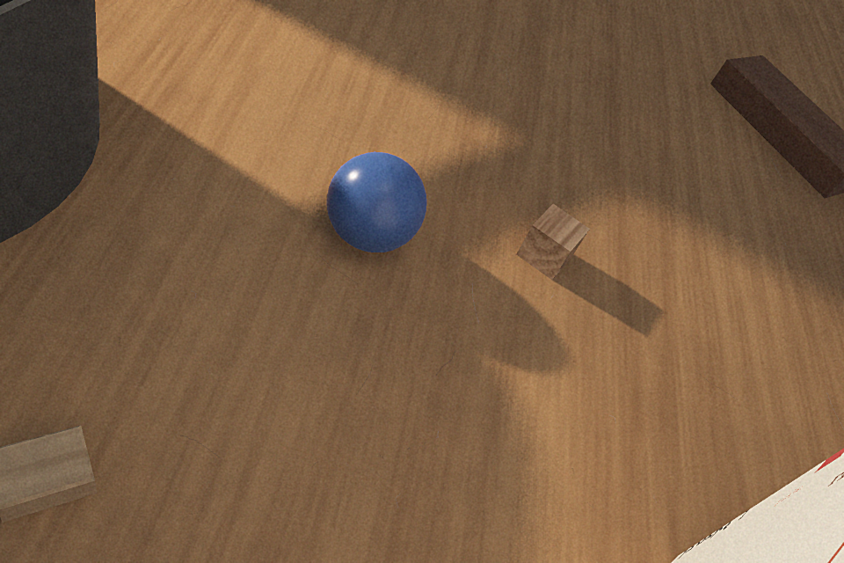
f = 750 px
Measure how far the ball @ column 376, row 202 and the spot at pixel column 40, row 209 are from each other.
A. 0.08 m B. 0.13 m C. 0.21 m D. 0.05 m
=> B
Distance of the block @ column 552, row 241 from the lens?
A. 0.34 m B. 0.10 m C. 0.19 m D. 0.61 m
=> A
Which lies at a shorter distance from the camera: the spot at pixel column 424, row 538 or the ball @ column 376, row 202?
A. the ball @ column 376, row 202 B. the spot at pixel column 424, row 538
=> B
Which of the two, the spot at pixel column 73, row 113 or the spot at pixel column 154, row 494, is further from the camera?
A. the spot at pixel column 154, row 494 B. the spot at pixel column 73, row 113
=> B
